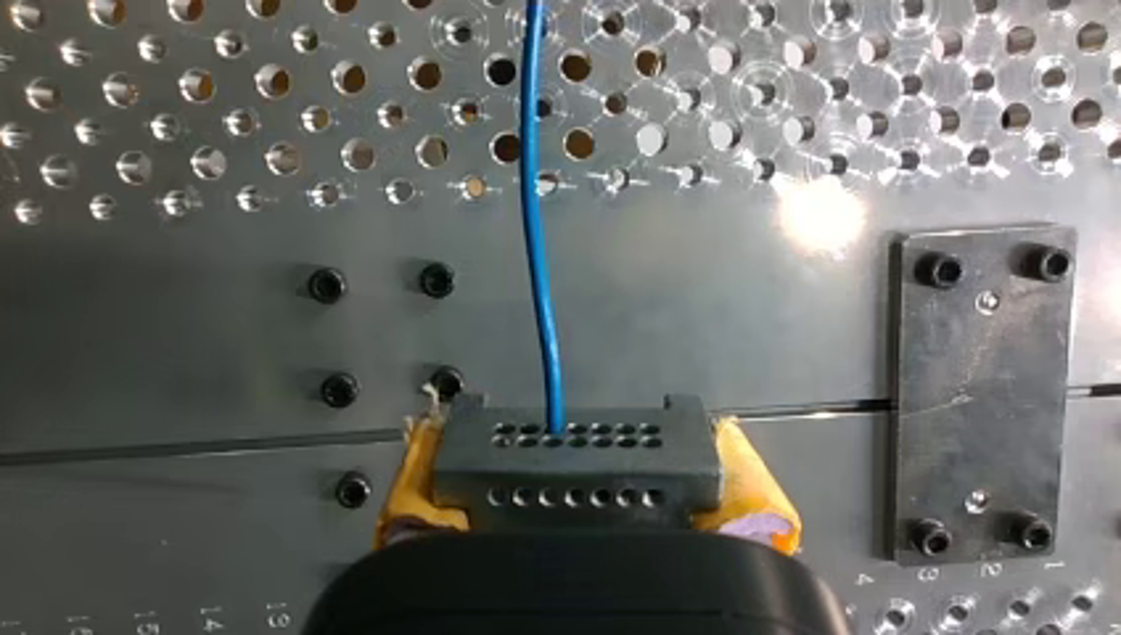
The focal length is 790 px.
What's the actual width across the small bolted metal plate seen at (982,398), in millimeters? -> 50mm, roughly.
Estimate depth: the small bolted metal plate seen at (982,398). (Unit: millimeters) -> It's roughly 231mm from the lens.
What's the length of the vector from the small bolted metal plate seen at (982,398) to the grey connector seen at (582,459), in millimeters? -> The distance is about 167mm.
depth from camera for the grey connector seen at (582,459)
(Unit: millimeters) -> It's roughly 113mm from the lens.
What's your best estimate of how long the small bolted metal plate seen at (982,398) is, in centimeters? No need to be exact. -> close to 10cm
